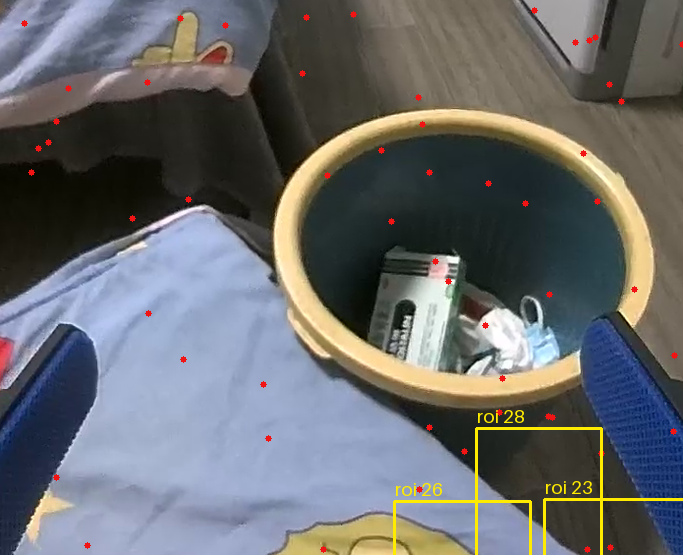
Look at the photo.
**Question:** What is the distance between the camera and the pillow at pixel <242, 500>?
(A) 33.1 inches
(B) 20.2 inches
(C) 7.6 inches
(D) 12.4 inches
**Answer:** (D)

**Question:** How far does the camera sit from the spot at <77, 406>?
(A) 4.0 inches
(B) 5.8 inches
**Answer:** (A)

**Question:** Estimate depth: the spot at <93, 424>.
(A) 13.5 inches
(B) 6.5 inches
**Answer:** (A)

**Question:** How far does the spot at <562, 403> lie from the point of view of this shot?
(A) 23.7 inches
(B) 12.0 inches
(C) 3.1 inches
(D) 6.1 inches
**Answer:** (A)

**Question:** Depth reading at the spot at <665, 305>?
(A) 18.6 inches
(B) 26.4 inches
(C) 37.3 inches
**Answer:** (B)

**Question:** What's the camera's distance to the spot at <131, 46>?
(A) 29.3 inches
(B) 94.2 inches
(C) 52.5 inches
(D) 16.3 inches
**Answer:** (D)

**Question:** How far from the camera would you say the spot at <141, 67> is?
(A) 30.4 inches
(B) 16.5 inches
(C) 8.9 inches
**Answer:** (B)

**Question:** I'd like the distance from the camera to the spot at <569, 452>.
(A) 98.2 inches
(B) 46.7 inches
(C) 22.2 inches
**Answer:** (C)

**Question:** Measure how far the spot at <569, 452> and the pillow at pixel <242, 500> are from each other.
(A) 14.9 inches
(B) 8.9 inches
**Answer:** (A)

